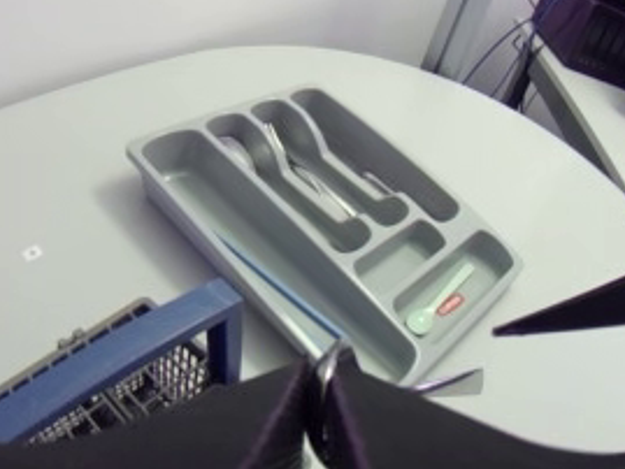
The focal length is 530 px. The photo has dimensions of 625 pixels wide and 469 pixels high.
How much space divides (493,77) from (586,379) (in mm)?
1217

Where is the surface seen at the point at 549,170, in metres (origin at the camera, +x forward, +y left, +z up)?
(0.784, -0.381, 0.103)

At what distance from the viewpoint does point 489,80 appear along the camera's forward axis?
59.87 inches

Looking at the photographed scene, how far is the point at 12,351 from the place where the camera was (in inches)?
15.28

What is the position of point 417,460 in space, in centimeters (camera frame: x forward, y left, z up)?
(5.2, -1.1, -2.4)

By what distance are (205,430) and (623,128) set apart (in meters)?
1.22

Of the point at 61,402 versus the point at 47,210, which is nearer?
the point at 61,402

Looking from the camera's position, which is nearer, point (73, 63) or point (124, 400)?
point (124, 400)

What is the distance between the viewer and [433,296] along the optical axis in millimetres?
536

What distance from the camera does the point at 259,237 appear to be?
53.8 centimetres

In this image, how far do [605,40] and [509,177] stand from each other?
2.287 feet

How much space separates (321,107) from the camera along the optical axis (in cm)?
67.4

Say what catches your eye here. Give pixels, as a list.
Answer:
- organizer (159, 163)

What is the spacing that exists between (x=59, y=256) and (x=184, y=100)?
30.5 cm

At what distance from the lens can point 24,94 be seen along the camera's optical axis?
632 mm

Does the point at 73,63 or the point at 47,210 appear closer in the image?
the point at 47,210

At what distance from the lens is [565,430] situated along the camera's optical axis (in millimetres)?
455

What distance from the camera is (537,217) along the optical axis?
68.9cm
